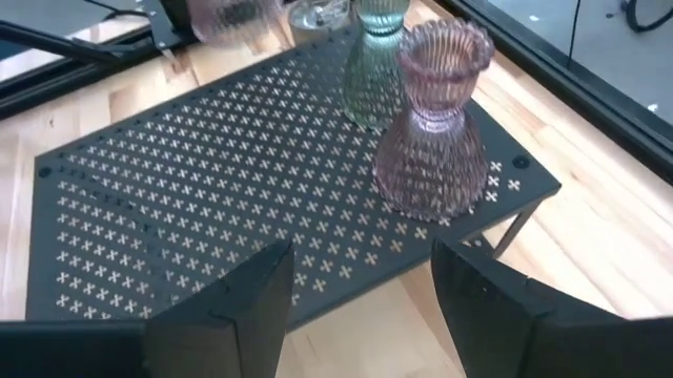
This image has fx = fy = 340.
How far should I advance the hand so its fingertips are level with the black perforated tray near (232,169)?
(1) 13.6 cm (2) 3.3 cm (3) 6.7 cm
(1) 13.6 cm
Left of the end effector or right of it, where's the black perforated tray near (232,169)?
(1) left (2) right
(1) left
